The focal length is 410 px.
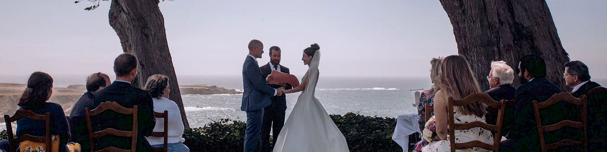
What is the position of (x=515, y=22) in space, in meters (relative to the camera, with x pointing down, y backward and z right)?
(-0.65, -4.92, 2.57)

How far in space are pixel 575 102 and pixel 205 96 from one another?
2120 centimetres

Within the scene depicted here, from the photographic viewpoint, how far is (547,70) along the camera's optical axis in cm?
478

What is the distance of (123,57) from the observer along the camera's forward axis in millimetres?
2828

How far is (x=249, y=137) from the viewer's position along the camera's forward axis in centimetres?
489

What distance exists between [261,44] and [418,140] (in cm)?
235

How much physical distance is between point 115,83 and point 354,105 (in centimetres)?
2527

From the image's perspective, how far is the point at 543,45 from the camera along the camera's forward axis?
486cm

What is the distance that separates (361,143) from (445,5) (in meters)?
2.11

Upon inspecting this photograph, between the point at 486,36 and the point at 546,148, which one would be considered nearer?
the point at 546,148

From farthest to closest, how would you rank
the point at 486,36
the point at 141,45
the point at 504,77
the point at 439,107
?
1. the point at 141,45
2. the point at 486,36
3. the point at 504,77
4. the point at 439,107

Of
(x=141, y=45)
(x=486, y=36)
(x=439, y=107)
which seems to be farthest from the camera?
(x=141, y=45)

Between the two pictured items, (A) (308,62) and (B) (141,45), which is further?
(B) (141,45)

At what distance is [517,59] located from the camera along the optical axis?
489 centimetres

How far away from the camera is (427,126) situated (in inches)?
129

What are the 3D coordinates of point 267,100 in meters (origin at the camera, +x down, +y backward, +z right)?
(0.30, -4.96, -0.44)

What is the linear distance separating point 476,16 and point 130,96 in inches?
160

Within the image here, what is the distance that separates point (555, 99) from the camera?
282 cm

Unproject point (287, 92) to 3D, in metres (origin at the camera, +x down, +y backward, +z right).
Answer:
(0.21, -5.15, -0.20)

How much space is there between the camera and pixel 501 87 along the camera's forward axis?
3461 mm

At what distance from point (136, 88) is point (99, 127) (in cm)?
39

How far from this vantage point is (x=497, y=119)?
2.86 m

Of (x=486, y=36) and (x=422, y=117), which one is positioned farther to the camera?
(x=486, y=36)
